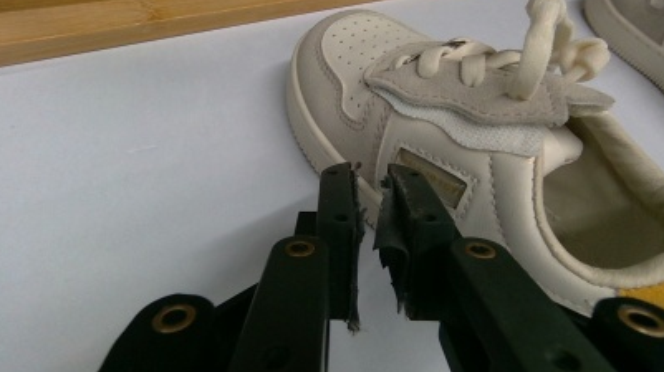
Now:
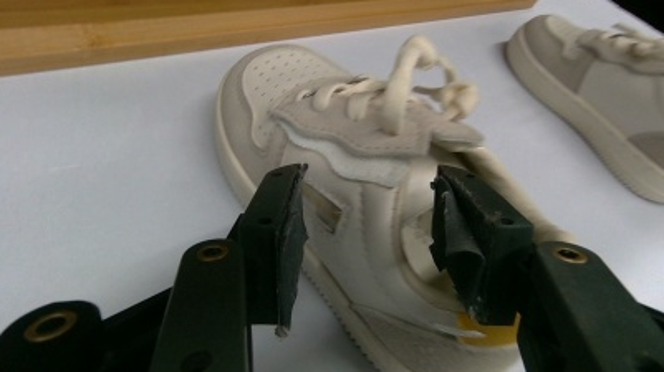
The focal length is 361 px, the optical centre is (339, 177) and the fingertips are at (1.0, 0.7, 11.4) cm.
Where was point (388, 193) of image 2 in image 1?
[525, 163]
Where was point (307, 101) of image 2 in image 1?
[410, 67]
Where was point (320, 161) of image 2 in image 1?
[434, 131]
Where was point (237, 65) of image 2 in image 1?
[310, 33]
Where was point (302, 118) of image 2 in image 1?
[407, 85]
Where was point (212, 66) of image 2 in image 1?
[274, 37]
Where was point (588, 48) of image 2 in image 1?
out of view
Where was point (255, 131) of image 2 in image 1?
[346, 102]
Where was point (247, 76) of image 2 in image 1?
[327, 45]
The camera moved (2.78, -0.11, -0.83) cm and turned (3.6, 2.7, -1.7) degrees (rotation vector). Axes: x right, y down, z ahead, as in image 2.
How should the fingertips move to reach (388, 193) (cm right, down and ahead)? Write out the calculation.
Match in image 1: (525, 163)
Lens distortion: small
Corrected for the turn = (525, 163) rotated by (-3.6, -2.7, 1.7) degrees = (504, 191)
Parallax in x = 504 - 388 = 116 px
Pixels from centre = 504 - 339 = 165 px
Depth = (focal length × move right - pixels from centre × move ahead) / parallax = (361 × 2.78 - 165 × (-0.83)) / 116 = (1003.58 - (-136.95)) / 116 = 1140.53 / 116 = 9.8 cm
Right of the camera = (x - centre x) × depth / focal length = (388 - 339) × 9.8 / 361 = 1.3 cm
Down from the camera = (y - centre y) × depth / focal length = (193 - 177) × 9.8 / 361 = 0.4 cm
Offset = (right, down, depth) - fingertips = (1.3, 0.4, 9.8) - (1.0, 0.7, 11.4) = (0.3, -0.3, -1.6) cm
Between the fingers? yes
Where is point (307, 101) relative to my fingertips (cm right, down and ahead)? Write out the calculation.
Match in image 1: (410, 67)
Lens distortion: small
Corrected for the turn = (410, 67) rotated by (-3.6, -2.7, 1.7) degrees = (394, 94)
Parallax in x = 394 - 307 = 87 px
Pixels from centre = 394 - 339 = 55 px
Depth = (focal length × move right - pixels from centre × move ahead) / parallax = (361 × 2.78 - 55 × (-0.83)) / 87 = (1003.58 - (-45.65)) / 87 = 1049.23 / 87 = 12.1 cm
Right of the camera = (x - centre x) × depth / focal length = (307 - 339) × 12.1 / 361 = -1.1 cm
Down from the camera = (y - centre y) × depth / focal length = (101 - 177) × 12.1 / 361 = -2.5 cm
Offset = (right, down, depth) - fingertips = (-1.1, -2.5, 12.1) - (1.0, 0.7, 11.4) = (-2.1, -3.2, 0.7) cm
Between the fingers? no
